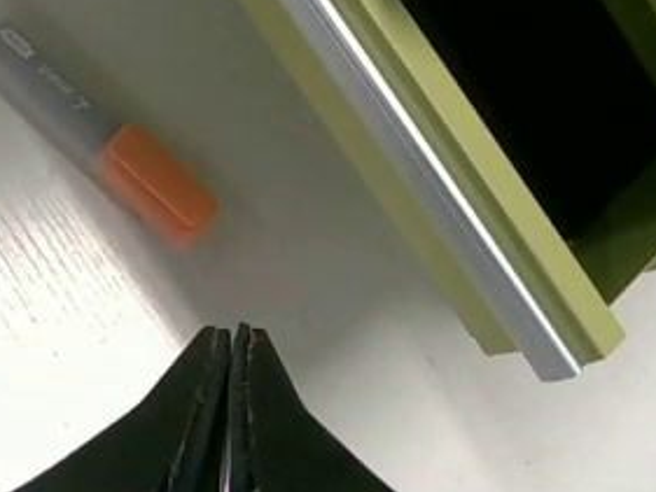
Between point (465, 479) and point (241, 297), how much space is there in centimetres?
11.8

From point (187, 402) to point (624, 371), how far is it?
35.1 cm

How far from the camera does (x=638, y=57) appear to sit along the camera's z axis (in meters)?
0.331

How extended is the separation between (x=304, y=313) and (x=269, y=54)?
10.5 centimetres

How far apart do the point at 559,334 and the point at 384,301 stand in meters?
0.141

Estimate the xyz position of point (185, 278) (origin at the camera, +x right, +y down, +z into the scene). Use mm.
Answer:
(-52, 12, 331)

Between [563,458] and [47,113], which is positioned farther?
[563,458]

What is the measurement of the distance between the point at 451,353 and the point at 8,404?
178 mm

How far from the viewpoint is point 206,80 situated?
13.84 inches

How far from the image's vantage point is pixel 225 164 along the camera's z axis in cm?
34.8

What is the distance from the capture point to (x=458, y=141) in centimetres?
22.2

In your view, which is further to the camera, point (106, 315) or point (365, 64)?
point (106, 315)

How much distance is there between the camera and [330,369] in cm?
35.1

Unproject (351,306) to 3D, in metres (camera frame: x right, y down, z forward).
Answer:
(0.009, 0.024, 0.361)

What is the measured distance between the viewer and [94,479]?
0.084m

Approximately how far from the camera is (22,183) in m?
0.309

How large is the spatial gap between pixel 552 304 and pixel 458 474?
6.25 inches

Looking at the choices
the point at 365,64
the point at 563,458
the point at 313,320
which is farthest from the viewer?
the point at 563,458

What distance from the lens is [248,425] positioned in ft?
0.330

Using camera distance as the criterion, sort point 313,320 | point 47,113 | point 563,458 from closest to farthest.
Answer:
point 47,113 < point 313,320 < point 563,458

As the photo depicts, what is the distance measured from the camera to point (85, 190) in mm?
320

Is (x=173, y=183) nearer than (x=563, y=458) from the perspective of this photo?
Yes

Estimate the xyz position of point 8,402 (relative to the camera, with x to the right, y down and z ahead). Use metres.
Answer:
(-0.105, 0.051, 0.292)
